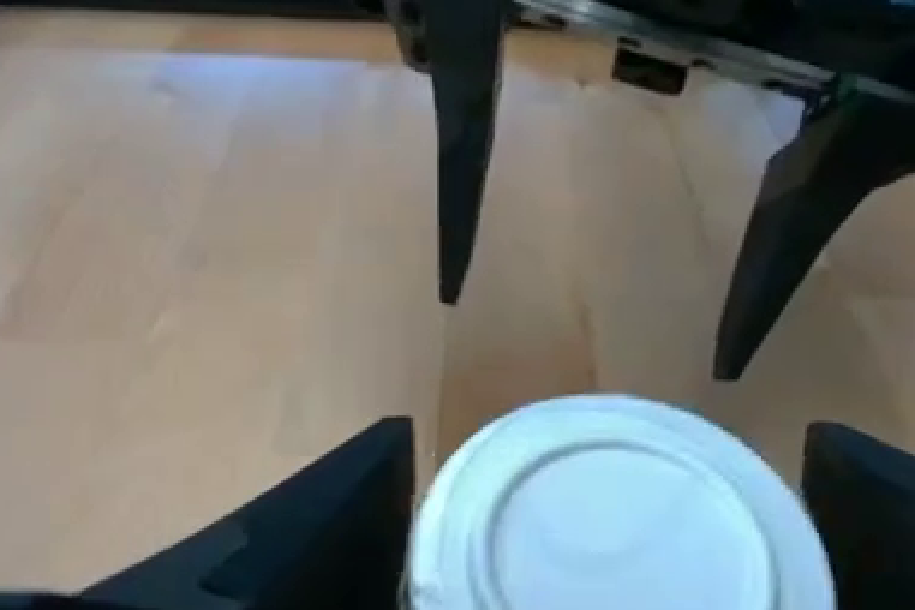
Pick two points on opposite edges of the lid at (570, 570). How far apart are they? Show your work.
Physical span ≈ 4.7 cm
Edge pixels: (409, 570), (827, 570)
Span in pixels = 827 − 409 = 418 px
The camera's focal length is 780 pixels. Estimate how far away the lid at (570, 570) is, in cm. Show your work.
Distance = focal length × physical span / span in pixels = 780 × 4.7 / 418 = 8.8 cm
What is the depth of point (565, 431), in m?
0.097
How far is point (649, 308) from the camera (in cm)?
26.4
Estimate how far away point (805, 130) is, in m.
0.208
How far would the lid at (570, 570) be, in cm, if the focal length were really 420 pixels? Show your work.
Distance = focal length × physical span / span in pixels = 420 × 4.7 / 418 = 4.7 cm
